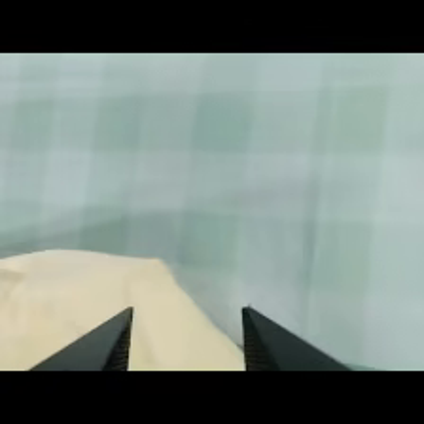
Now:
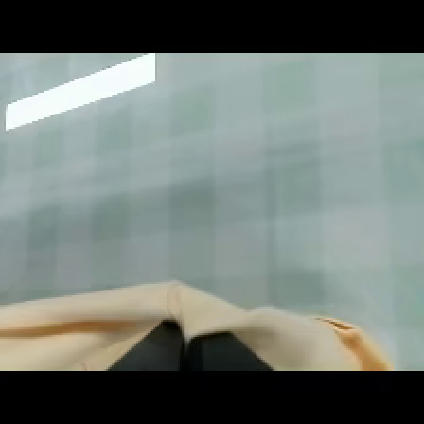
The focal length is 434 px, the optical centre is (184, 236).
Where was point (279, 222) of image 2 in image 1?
[335, 163]
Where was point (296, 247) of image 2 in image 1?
[352, 195]
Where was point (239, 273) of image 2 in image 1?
[277, 216]
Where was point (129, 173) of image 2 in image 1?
[155, 79]
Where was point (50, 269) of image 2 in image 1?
[42, 181]
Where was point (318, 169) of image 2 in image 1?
[396, 106]
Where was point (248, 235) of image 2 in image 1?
[295, 174]
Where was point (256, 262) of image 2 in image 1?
[300, 206]
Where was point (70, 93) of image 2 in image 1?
out of view
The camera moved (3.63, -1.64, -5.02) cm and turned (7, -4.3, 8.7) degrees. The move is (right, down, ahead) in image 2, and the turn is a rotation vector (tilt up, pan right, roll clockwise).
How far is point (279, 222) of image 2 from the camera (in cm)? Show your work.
In image 1: (335, 163)
Lens distortion: small
Without the rotation = (335, 163) rotated by (-7, 4.3, -8.7) degrees = (361, 191)
Parallax in x = 361 - 279 = 82 px
Pixels from centre = 361 - 184 = 177 px
Depth = (focal length * move right - pixels from centre * move ahead) / parallax = (434 * 3.63 - 177 * (-5.02)) / 82 = (1575.42 - (-888.54)) / 82 = 2463.96 / 82 = 30.0 cm
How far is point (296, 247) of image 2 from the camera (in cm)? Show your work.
In image 1: (352, 195)
Lens distortion: small
Without the rotation = (352, 195) rotated by (-7, 4.3, -8.7) degrees = (385, 219)
Parallax in x = 385 - 296 = 89 px
Pixels from centre = 385 - 184 = 201 px
Depth = (focal length * move right - pixels from centre * move ahead) / parallax = (434 * 3.63 - 201 * (-5.02)) / 89 = (1575.42 - (-1009.02)) / 89 = 2584.44 / 89 = 29.0 cm
